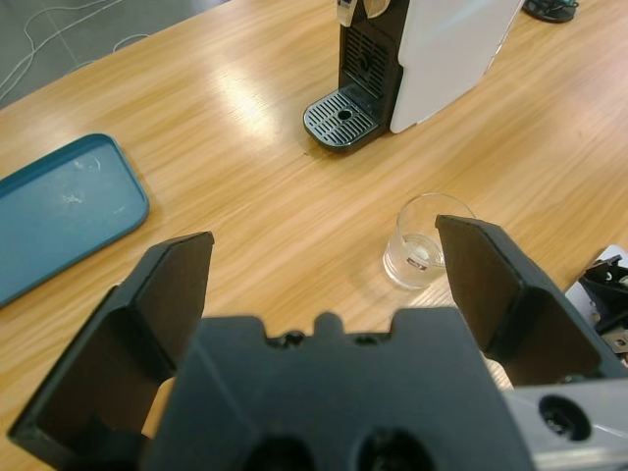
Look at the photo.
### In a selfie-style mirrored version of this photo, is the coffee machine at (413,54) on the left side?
yes

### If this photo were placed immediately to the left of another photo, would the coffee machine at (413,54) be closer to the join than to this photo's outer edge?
yes

